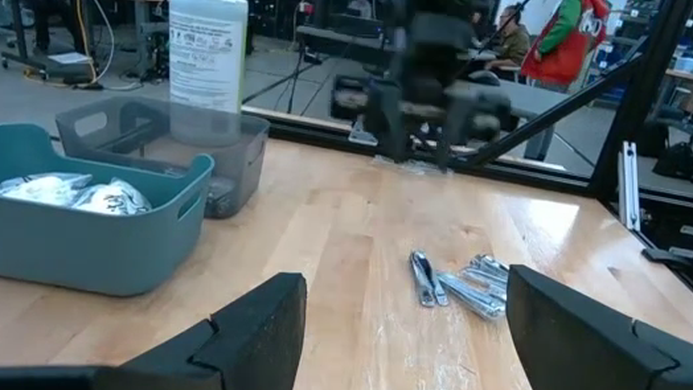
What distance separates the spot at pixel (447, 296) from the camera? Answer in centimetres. About 39.0 centimetres
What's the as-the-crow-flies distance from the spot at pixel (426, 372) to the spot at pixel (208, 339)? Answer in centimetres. About 27.1 centimetres
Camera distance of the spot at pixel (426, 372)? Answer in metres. About 0.303 metres
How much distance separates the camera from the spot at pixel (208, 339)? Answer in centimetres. About 6.7 centimetres
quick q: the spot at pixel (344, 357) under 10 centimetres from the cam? No
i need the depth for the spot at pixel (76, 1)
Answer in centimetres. About 375.0 centimetres
